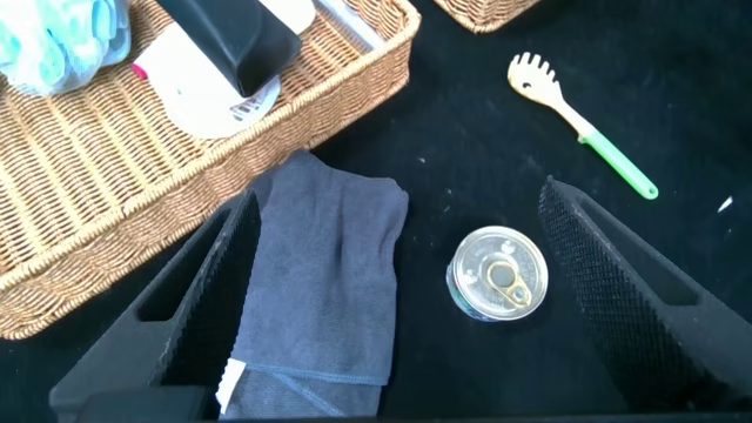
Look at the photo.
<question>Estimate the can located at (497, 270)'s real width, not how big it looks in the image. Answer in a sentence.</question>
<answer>Width-wise, the can located at (497, 270) comes in at 68 mm.</answer>
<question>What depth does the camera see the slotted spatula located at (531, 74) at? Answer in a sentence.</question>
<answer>The camera is separated from the slotted spatula located at (531, 74) by 358 mm.</answer>
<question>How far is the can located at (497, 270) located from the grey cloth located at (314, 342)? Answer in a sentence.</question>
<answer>distance from the can located at (497, 270) to the grey cloth located at (314, 342) is roughly 137 mm</answer>
